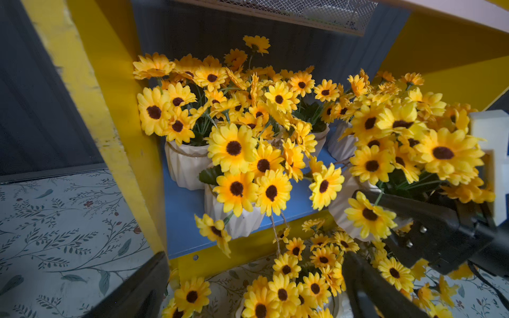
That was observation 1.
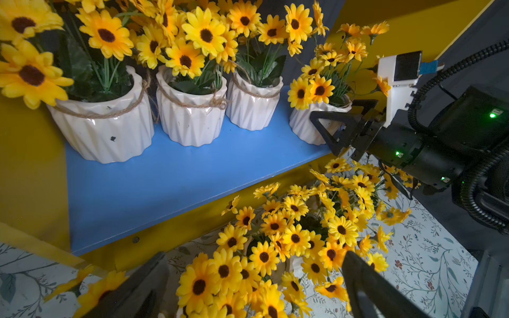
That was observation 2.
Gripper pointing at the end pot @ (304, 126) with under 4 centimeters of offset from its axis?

no

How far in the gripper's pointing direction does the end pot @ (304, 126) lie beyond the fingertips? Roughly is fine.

25 centimeters

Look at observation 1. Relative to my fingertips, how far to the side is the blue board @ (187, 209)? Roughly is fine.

left by 10 centimeters

